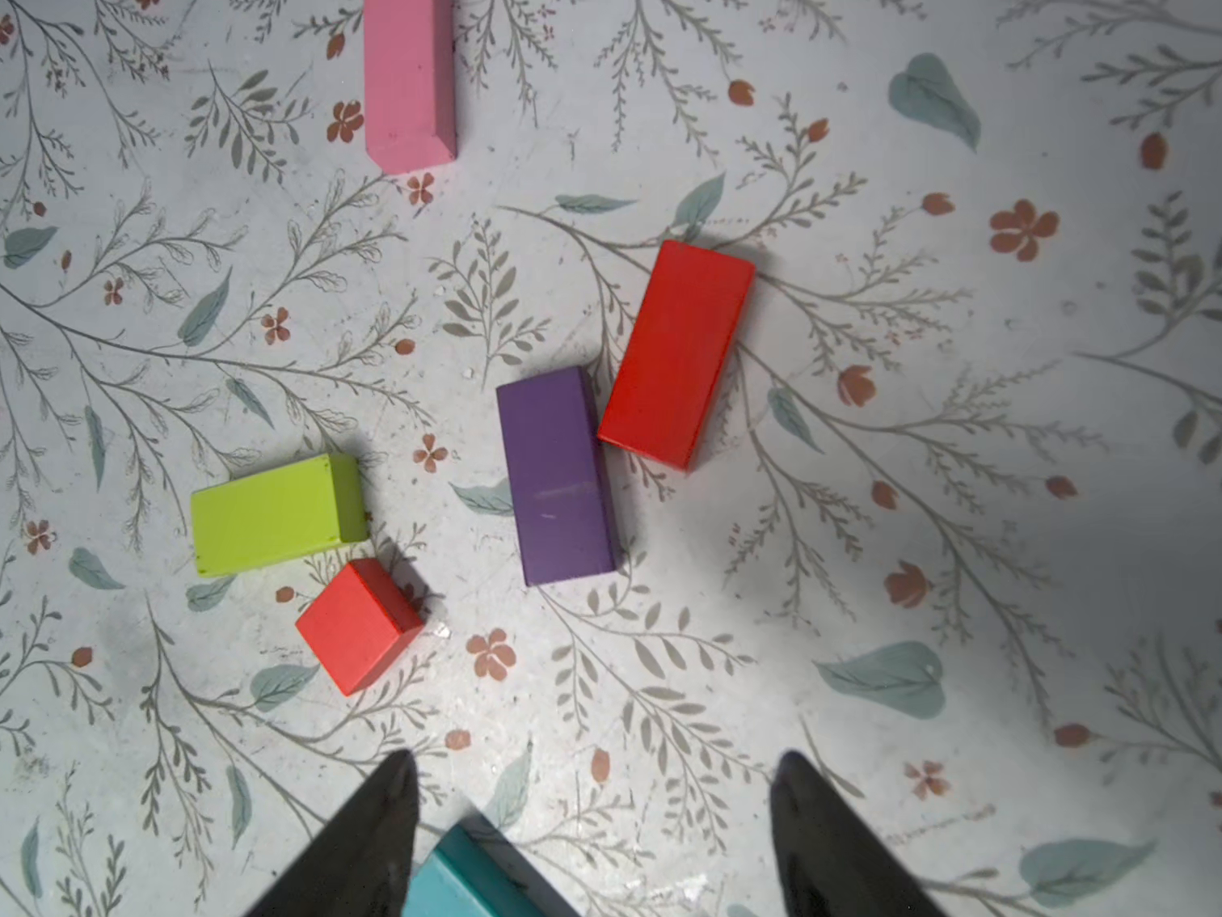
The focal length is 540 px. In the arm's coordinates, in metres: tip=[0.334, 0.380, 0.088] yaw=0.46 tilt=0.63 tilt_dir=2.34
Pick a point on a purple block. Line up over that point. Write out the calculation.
Purple block: at (558, 474)
Going straight down, the gripper lands at: (656, 680)
Gap right in the picture ≈ -0.028 m
Gap up in the picture ≈ 0.058 m
Picture right, in the arm's axes = (cos(yaw), sin(yaw)) = (cos(0.46), sin(0.46)) = (0.896, 0.444)
Picture up, in the arm's axes = (-sin(yaw), cos(yaw)) = (-0.444, 0.896)
Move = gap right × picture right + gap up × picture up = -0.028 × (0.896, 0.444) + 0.058 × (-0.444, 0.896) = (-0.051, 0.040) m
Target = tip + move = (0.334, 0.380) + (-0.051, 0.040) = (0.283, 0.420) m
Length of the move = √((-0.051)² + 0.040²) = 0.065 m
Lined up to begin with (within 0.02 m)? 0.065 ≥ 0.02, so no
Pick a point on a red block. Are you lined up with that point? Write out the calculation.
Red block: at (675, 352)
Going straight down, the gripper lands at: (656, 680)
Gap right in the picture ≈ 0.008 m
Gap up in the picture ≈ 0.092 m
Picture right, in the arm's axes = (cos(yaw), sin(yaw)) = (cos(0.46), sin(0.46)) = (0.896, 0.444)
Picture up, in the arm's axes = (-sin(yaw), cos(yaw)) = (-0.444, 0.896)
Move = gap right × picture right + gap up × picture up = 0.008 × (0.896, 0.444) + 0.092 × (-0.444, 0.896) = (-0.034, 0.086) m
Target = tip + move = (0.334, 0.380) + (-0.034, 0.086) = (0.300, 0.466) m
Length of the move = √((-0.034)² + 0.086²) = 0.092 m
Lined up (within 0.02 m)? 0.092 ≥ 0.02, so no
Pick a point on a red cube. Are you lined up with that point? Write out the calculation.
Red cube: at (358, 626)
Going straight down, the gripper lands at: (656, 680)
Gap right in the picture ≈ -0.096 m
Gap up in the picture ≈ 0.013 m
Picture right, in the arm's axes = (cos(yaw), sin(yaw)) = (cos(0.46), sin(0.46)) = (0.896, 0.444)
Picture up, in the arm's axes = (-sin(yaw), cos(yaw)) = (-0.444, 0.896)
Move = gap right × picture right + gap up × picture up = -0.096 × (0.896, 0.444) + 0.013 × (-0.444, 0.896) = (-0.092, -0.031) m
Target = tip + move = (0.334, 0.380) + (-0.092, -0.031) = (0.242, 0.349) m
Length of the move = √((-0.092)² + (-0.031)²) = 0.097 m
Lined up (within 0.02 m)? 0.097 ≥ 0.02, so no
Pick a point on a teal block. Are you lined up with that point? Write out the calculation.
Teal block: at (474, 907)
Going straight down, the gripper lands at: (656, 680)
Gap right in the picture ≈ -0.053 m
Gap up in the picture ≈ -0.062 m
Picture right, in the arm's axes = (cos(yaw), sin(yaw)) = (cos(0.46), sin(0.46)) = (0.896, 0.444)
Picture up, in the arm's axes = (-sin(yaw), cos(yaw)) = (-0.444, 0.896)
Move = gap right × picture right + gap up × picture up = -0.053 × (0.896, 0.444) + (-0.062) × (-0.444, 0.896) = (-0.020, -0.079) m
Target = tip + move = (0.334, 0.380) + (-0.020, -0.079) = (0.314, 0.301) m
Length of the move = √((-0.020)² + (-0.079)²) = 0.081 m
Lined up (within 0.02 m)? 0.081 ≥ 0.02, so no
